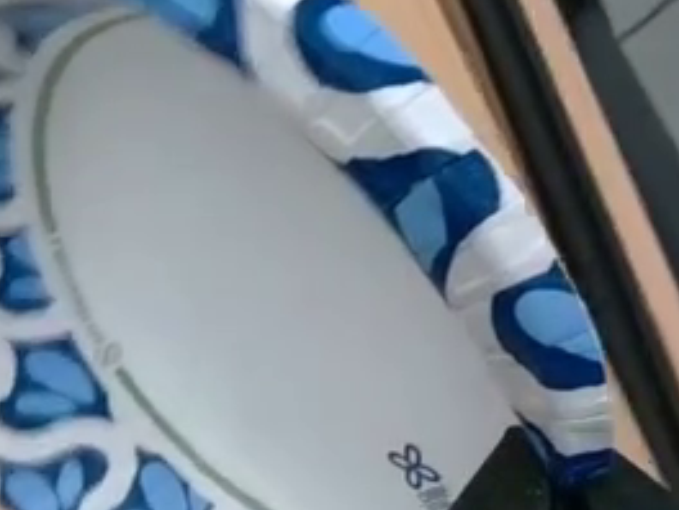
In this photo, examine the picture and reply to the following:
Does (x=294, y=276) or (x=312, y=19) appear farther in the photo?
(x=294, y=276)

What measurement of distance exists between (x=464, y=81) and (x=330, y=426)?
176 mm

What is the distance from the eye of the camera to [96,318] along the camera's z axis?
0.199 meters

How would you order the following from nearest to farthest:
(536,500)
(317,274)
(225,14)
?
1. (536,500)
2. (225,14)
3. (317,274)

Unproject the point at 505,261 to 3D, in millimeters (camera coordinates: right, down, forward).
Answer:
(18, 1, 90)

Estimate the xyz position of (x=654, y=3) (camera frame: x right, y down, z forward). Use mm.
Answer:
(553, -442, 1432)

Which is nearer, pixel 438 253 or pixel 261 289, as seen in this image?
pixel 438 253

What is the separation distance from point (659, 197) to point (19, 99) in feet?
2.169

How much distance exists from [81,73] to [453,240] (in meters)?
0.096

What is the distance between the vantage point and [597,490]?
81mm

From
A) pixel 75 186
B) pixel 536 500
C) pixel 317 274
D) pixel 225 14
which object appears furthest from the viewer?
pixel 75 186

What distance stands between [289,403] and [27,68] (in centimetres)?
8.0

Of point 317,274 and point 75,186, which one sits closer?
point 317,274

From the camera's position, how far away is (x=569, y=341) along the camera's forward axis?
91 mm

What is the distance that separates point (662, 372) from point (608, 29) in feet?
1.990

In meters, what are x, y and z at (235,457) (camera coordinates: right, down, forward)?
(-0.023, 0.046, 0.194)

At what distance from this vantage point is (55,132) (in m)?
0.176

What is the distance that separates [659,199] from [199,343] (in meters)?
0.633

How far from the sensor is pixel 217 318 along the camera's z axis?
183mm

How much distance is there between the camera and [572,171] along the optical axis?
326mm

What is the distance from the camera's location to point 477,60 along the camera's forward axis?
0.361m

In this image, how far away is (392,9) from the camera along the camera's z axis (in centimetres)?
32.3

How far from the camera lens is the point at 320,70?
96 millimetres
